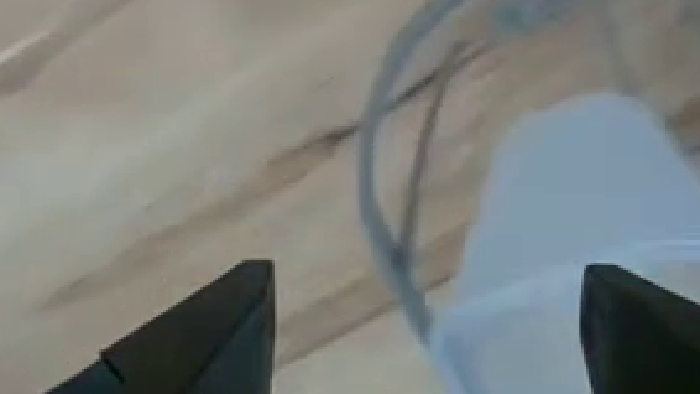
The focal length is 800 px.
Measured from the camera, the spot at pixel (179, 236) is 29.5 centimetres away.
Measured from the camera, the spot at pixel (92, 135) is 28.1 centimetres away.
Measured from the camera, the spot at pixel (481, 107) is 27.2 centimetres away.
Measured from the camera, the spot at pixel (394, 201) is 28.7 centimetres away.
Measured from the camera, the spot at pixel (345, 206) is 28.9 centimetres away.
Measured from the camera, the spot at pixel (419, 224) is 29.0 centimetres away.
